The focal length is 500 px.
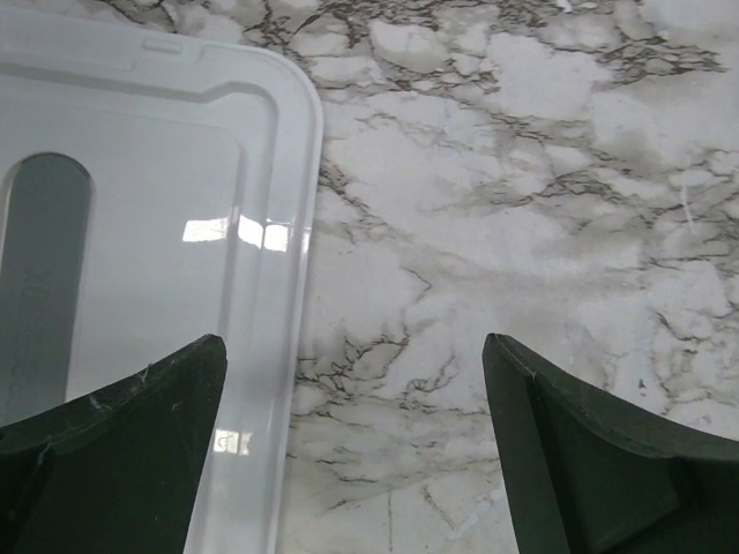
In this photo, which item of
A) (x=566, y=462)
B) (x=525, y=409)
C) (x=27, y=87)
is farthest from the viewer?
(x=27, y=87)

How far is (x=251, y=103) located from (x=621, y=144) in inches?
7.17

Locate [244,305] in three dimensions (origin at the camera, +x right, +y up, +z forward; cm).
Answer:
(-5.4, -1.2, 21.8)

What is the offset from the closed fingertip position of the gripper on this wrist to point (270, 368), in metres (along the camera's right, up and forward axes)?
(-0.040, -0.020, 0.073)

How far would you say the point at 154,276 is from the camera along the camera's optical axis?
0.213m

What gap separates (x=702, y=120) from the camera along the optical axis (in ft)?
0.829

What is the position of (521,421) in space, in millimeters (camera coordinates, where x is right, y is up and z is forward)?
(35, -33, 113)

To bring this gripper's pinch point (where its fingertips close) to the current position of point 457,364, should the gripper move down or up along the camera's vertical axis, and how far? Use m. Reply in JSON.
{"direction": "down", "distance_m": 0.021}

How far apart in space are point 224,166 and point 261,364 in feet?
0.287

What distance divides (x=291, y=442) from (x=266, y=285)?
75 millimetres

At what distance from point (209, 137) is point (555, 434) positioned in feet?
0.614

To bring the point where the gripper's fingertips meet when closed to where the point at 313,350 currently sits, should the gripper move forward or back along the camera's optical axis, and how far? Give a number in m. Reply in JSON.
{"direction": "forward", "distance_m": 0.086}

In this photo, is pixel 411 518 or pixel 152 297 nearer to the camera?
pixel 152 297

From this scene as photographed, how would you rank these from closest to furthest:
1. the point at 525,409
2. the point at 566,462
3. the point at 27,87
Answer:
the point at 566,462 → the point at 525,409 → the point at 27,87

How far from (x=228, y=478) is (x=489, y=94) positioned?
21.6 cm

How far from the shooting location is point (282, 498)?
0.757ft

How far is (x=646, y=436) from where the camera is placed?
0.238ft

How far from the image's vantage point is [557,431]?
0.299 feet

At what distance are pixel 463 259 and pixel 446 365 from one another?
0.052m

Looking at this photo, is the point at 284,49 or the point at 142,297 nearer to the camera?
the point at 142,297

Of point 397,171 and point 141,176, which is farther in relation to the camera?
point 397,171

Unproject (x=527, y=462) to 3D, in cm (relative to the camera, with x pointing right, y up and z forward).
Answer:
(3.5, -4.1, 10.8)

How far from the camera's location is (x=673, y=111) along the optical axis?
0.826 feet

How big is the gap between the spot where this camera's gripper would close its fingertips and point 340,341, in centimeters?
8.7

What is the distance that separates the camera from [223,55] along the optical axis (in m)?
0.221

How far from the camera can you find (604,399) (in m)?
0.094

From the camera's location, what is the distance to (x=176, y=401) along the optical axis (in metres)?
0.111
